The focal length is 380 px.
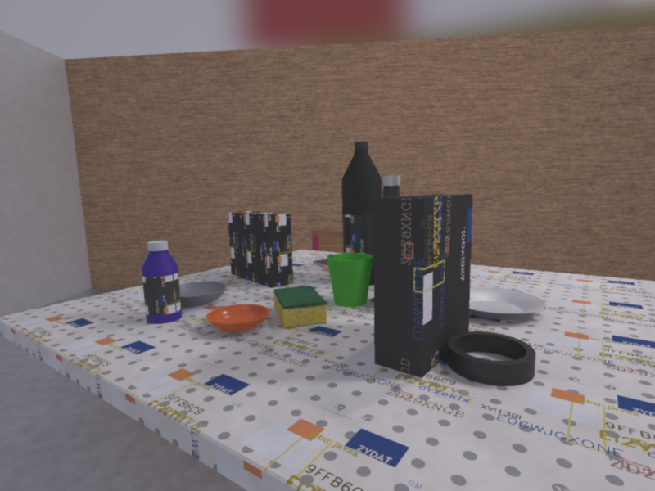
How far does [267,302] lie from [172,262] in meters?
0.190

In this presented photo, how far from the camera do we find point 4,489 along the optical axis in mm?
1378

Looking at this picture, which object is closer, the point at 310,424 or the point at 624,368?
the point at 310,424

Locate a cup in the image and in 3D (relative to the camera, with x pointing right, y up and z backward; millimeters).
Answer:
(350, 277), at (39, -57, -662)

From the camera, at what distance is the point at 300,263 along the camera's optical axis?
3.627 ft

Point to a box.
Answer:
(261, 247)

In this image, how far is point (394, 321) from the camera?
1.411 feet

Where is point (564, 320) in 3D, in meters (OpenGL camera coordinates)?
(0.368, -0.116, -0.586)

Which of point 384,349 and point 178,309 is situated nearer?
point 384,349

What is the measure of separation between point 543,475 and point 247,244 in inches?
28.49

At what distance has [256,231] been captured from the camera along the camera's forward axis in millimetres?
846

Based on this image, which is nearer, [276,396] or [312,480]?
[312,480]

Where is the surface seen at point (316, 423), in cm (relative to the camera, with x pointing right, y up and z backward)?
(-1.0, -16.1, -34.2)

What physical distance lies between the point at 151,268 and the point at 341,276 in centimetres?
31.1

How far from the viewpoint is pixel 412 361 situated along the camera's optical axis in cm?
42.2

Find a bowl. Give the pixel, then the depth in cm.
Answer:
[237,316], 61.9 cm

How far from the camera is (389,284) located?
42.8 cm

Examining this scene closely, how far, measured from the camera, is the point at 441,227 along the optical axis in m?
0.431

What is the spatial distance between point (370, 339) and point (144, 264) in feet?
1.240

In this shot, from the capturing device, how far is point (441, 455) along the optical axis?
0.297m

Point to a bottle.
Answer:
(359,203)
